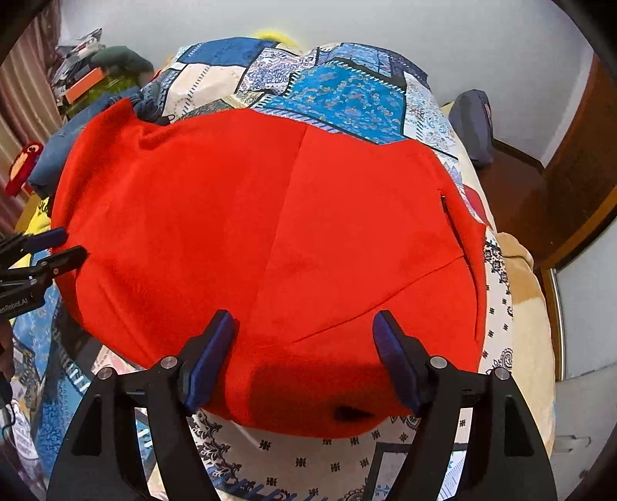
(1) Figure out whether the surface at (316, 337) or the grey bag at (472, 127) is nearer the camera. Answer in a sentence.
Solution: Between the surface at (316, 337) and the grey bag at (472, 127), the nearer to the camera turns out to be the surface at (316, 337).
(2) Measure how far the grey bag at (472, 127) and the surface at (304, 302) are from each other. Answer in a sentence.
Solution: The Euclidean distance from the grey bag at (472, 127) to the surface at (304, 302) measures 1352 mm.
(3) Please tell me the depth of the surface at (412, 319) as seen from the camera. Answer in a sentence.
Solution: Relative to the camera, the surface at (412, 319) sits at a depth of 131 mm.
(4) I want to know how far the surface at (477, 314) is from the camera. Answer in a sentence.
Solution: The camera is separated from the surface at (477, 314) by 134 mm.
